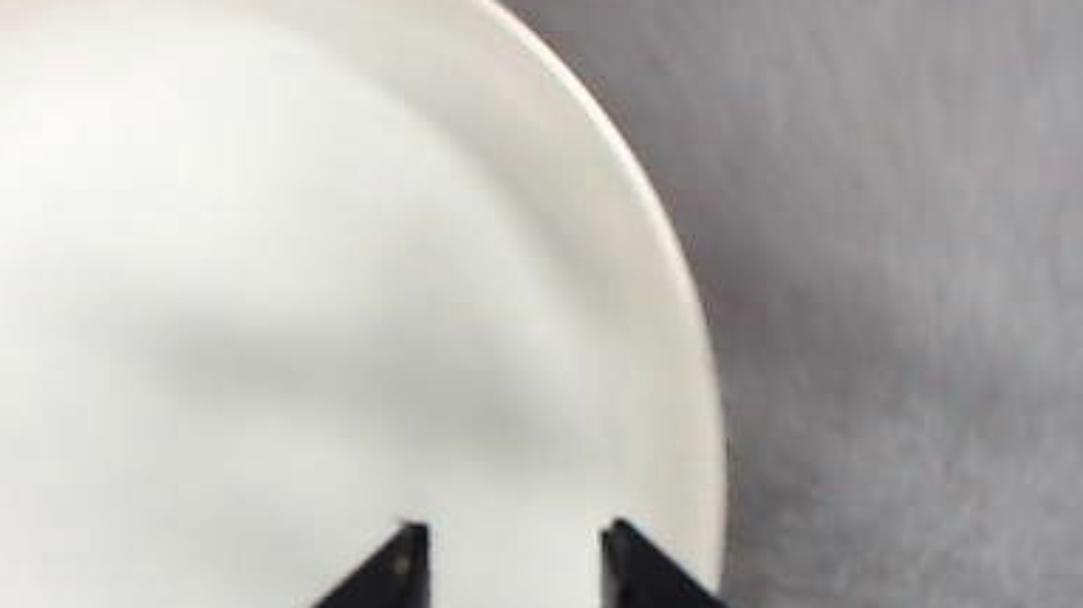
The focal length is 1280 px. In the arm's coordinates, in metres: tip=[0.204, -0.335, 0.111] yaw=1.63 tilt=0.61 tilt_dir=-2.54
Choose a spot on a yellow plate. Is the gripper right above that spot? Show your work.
Yellow plate: at (159, 391)
Spot straight below the gripper: (697, 536)
Error right in the image ~ -0.111 m
Error up in the image ~ 0.029 m
Image right, in the arm's axes = (cos(yaw), sin(yaw)) = (cos(1.63), sin(1.63)) = (-0.059, 0.998)
Image up, in the arm's axes = (-sin(yaw), cos(yaw)) = (-0.998, -0.059)
Move = error right * image right + error up * image up = -0.111 * (-0.059, 0.998) + 0.029 * (-0.998, -0.059) = (-0.022, -0.112) m
Goal = tip + move = (0.204, -0.335) + (-0.022, -0.112) = (0.182, -0.447) m
Length of the move = sqrt((-0.022)**2 + (-0.112)**2) = 0.114 m
Lined up (within 0.02 m)? 0.114 >= 0.02, so no
